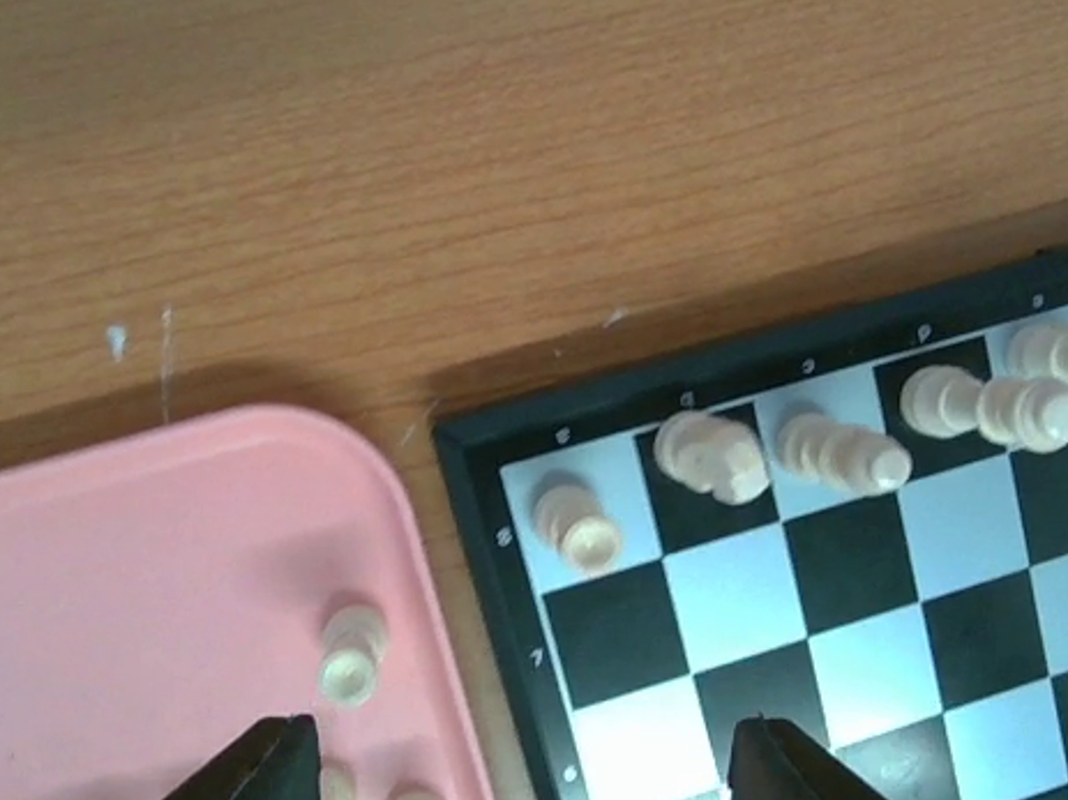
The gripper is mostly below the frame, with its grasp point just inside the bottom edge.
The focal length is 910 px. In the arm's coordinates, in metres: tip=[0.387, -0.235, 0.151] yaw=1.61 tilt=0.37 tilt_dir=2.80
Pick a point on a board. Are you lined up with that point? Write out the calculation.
Board: at (1020, 637)
Going straight down, the gripper lands at: (453, 545)
Error right in the picture ≈ 0.149 m
Error up in the picture ≈ -0.029 m
Picture right, in the arm's axes = (cos(yaw), sin(yaw)) = (cos(1.61), sin(1.61)) = (-0.039, 0.999)
Picture up, in the arm's axes = (-sin(yaw), cos(yaw)) = (-0.999, -0.039)
Move = error right * picture right + error up * picture up = 0.149 * (-0.039, 0.999) + (-0.029) * (-0.999, -0.039) = (0.023, 0.150) m
Goal = tip + move = (0.387, -0.235) + (0.023, 0.150) = (0.410, -0.085) m
Length of the move = sqrt(0.023^2 + 0.150^2) = 0.152 m
Lined up (within 0.02 m)? 0.152 >= 0.02, so no
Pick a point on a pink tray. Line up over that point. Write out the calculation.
Pink tray: at (31, 644)
Going straight down, the gripper lands at: (453, 545)
Error right in the picture ≈ -0.103 m
Error up in the picture ≈ -0.025 m
Picture right, in the arm's axes = (cos(yaw), sin(yaw)) = (cos(1.61), sin(1.61)) = (-0.039, 0.999)
Picture up, in the arm's axes = (-sin(yaw), cos(yaw)) = (-0.999, -0.039)
Move = error right * picture right + error up * picture up = -0.103 * (-0.039, 0.999) + (-0.025) * (-0.999, -0.039) = (0.029, -0.102) m
Goal = tip + move = (0.387, -0.235) + (0.029, -0.102) = (0.416, -0.337) m
Length of the move = sqrt(0.029^2 + (-0.102)^2) = 0.106 m
Already lined up (within 0.02 m)? 0.106 >= 0.02, so no
